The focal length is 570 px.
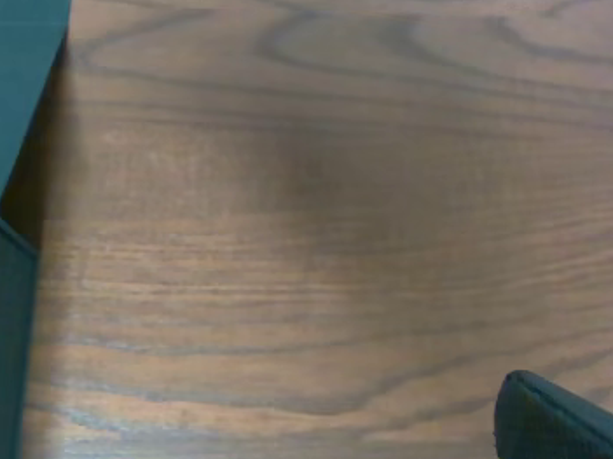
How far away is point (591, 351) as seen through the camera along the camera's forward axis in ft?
1.230

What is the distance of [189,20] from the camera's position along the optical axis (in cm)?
39.1

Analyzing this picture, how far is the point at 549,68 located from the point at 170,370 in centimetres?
33.3

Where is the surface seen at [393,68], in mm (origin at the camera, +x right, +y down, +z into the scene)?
(59, -113, 407)

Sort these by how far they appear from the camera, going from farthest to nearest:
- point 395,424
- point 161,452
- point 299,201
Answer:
point 299,201 → point 395,424 → point 161,452

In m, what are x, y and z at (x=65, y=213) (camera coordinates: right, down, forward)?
(-0.152, -0.010, 0.339)

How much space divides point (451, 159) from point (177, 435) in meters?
0.247

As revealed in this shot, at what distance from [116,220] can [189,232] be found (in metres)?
0.047

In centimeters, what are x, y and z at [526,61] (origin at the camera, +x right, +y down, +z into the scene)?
(15.3, -11.9, 42.6)

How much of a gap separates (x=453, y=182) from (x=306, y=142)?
0.099m

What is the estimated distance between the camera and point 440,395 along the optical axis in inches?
13.84

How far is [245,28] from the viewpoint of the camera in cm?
39.7

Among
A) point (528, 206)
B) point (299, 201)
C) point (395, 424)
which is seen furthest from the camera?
point (528, 206)

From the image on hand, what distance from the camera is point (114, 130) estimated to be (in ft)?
1.179

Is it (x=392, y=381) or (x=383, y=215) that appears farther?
(x=383, y=215)

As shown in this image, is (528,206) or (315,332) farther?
(528,206)

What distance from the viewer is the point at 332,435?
334 millimetres

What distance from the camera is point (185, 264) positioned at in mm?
345

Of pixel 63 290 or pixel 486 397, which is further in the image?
pixel 486 397

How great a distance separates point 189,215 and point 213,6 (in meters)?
0.159

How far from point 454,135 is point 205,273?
193 mm

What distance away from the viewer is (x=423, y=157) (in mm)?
392

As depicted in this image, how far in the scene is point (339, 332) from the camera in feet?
1.150
